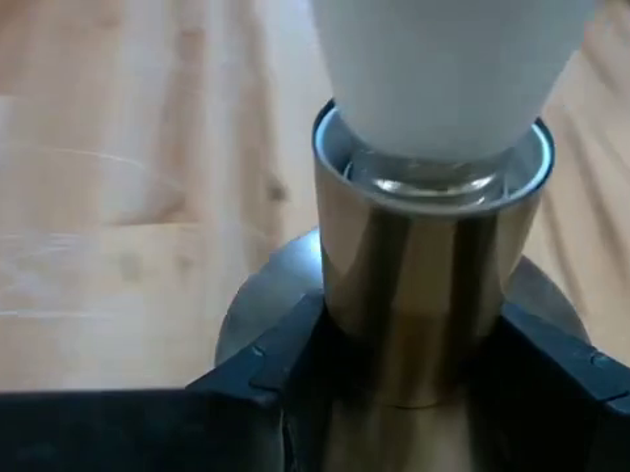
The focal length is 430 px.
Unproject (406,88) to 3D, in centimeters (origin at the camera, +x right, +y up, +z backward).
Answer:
(1.1, 1.8, -5.1)

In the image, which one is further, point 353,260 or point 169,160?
point 169,160

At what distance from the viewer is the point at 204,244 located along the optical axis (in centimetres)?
20.1

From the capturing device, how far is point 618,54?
28.1cm

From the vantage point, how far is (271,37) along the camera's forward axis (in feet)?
0.874

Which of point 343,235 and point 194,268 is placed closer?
point 343,235

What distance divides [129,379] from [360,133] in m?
0.155

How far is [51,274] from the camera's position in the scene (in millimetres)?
192

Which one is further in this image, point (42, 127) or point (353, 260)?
point (42, 127)

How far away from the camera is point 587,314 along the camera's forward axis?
192 mm

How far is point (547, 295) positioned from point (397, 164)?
0.314 feet

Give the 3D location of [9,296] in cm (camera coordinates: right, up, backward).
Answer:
(-12.5, -2.5, -18.7)

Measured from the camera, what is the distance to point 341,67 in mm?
56

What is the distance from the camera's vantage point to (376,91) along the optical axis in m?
0.054

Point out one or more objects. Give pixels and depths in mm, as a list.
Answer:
- silvery socket (419, 289): 69 mm

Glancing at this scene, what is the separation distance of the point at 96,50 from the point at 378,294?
253 mm

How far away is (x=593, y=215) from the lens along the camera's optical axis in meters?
0.217

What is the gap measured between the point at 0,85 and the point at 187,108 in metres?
0.095
